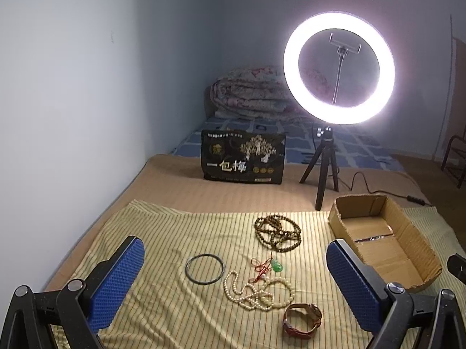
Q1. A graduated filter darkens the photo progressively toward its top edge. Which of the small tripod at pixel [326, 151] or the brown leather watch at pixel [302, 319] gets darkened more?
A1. The small tripod

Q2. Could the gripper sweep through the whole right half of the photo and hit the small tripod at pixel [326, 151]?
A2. Yes

